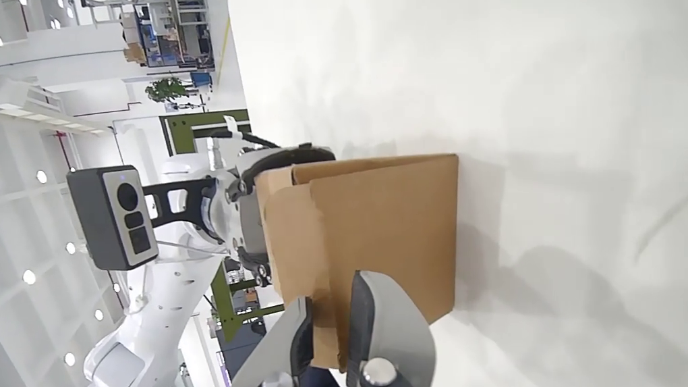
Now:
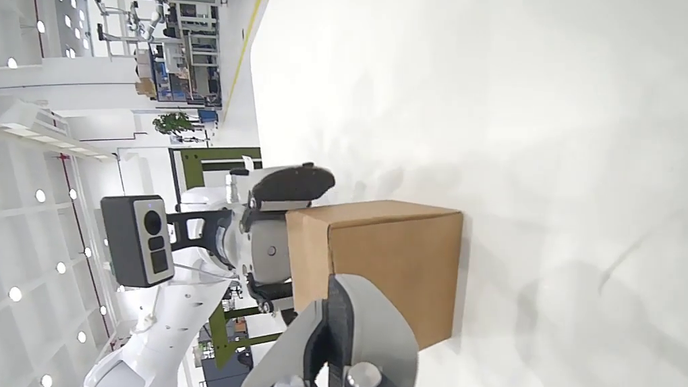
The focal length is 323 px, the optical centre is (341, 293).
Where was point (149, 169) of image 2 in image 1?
[147, 141]
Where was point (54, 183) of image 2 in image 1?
[53, 162]
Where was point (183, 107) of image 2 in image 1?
[174, 72]
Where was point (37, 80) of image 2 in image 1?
[24, 56]
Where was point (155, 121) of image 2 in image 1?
[148, 89]
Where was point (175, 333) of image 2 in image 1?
[169, 313]
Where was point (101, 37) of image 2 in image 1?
[84, 3]
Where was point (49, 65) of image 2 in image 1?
[35, 38]
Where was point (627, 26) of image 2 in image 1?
out of view
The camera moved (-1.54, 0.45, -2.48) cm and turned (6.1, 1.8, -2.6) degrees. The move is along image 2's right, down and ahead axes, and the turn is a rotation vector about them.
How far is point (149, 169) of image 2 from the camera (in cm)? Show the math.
Match in image 1: (147, 141)
Lens distortion: small
Corrected for the turn = (147, 141) rotated by (-6.1, -1.8, 2.6) degrees = (148, 170)
Disparity in x = 148 − 149 = -1 px, too small to triangulate
Estimated depth ≈ 623.2 cm
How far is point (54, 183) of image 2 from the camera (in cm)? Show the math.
Match in image 1: (53, 162)
Lens distortion: too large to triangulate
Estimated depth ≈ 616.0 cm
